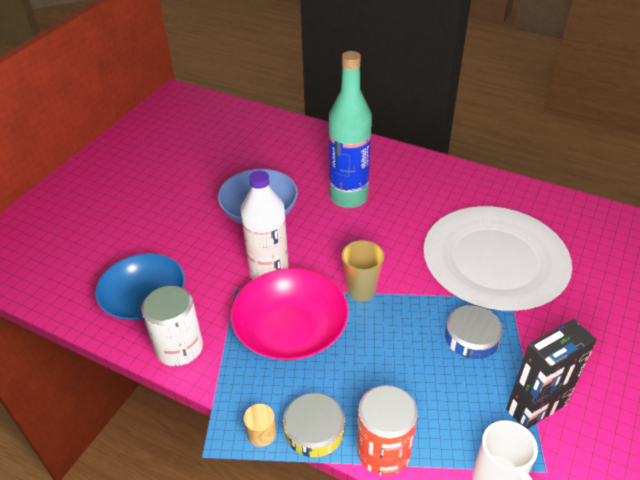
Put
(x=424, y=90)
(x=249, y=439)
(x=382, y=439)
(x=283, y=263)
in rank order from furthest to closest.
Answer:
(x=424, y=90) → (x=283, y=263) → (x=249, y=439) → (x=382, y=439)

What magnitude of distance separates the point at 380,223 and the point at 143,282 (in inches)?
17.42

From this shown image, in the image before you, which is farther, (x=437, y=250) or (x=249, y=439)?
(x=437, y=250)

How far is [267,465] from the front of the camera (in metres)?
1.729

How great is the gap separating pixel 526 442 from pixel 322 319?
368 millimetres

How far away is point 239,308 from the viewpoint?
1.031 metres

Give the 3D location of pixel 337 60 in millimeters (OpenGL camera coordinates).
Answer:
(64, 653, -2347)

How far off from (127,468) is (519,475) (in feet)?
4.127

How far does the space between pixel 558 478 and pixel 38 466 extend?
1.423 metres

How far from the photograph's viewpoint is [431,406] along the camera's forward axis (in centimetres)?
93.4

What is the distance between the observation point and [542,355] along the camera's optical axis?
80.5cm

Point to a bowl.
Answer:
(289, 313)

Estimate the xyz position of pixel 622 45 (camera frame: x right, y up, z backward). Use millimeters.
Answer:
(1203, 773, -2565)

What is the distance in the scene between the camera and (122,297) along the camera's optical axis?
1088 millimetres

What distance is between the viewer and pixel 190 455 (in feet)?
5.754

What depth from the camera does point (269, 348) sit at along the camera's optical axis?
1.002 meters

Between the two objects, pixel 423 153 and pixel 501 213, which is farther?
pixel 423 153

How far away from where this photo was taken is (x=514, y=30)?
3.459m

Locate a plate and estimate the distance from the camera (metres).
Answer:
(497,258), 1.137 metres
